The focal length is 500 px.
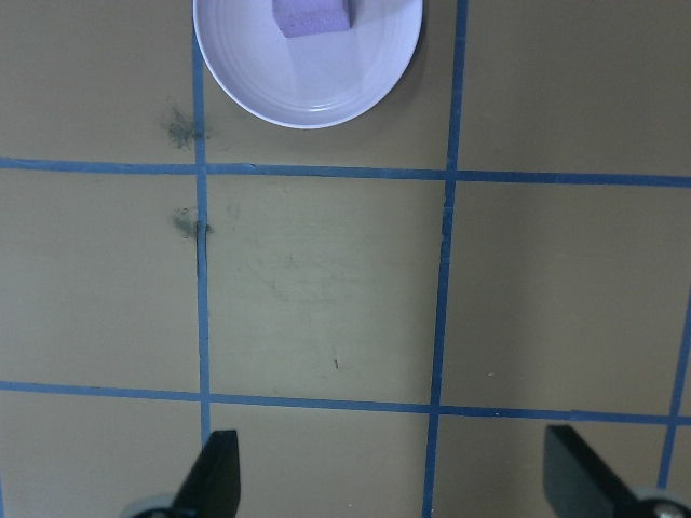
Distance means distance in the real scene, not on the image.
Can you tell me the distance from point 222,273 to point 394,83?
0.247m

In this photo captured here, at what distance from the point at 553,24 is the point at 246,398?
1.538ft

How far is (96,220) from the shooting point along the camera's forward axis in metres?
0.501

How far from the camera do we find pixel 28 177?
0.497m

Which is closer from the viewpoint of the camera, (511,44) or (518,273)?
(511,44)

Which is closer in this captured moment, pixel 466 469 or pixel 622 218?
pixel 622 218

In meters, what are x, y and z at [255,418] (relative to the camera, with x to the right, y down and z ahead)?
(-0.102, 0.172, 0.530)

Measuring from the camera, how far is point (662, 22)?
0.439 meters

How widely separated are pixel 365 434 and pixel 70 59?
1.552 feet

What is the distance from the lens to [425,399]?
1.691ft

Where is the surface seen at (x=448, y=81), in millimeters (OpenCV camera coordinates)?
(89, -160, 458)

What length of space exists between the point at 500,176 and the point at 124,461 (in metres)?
0.499

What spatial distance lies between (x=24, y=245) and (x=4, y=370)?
0.143 m

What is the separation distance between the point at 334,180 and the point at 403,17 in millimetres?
156

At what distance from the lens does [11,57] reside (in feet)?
1.567

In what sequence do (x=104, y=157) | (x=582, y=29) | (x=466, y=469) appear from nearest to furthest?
(x=582, y=29)
(x=104, y=157)
(x=466, y=469)

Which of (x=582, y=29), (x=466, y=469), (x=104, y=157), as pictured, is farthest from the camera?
(x=466, y=469)

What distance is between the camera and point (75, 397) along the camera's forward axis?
0.538m

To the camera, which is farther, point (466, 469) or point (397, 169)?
point (466, 469)

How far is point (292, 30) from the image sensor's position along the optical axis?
432 millimetres

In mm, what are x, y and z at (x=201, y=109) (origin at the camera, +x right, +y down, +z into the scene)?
(-143, -140, 476)

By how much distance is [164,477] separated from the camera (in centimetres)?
54.9

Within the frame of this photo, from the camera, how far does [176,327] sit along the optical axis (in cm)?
51.7
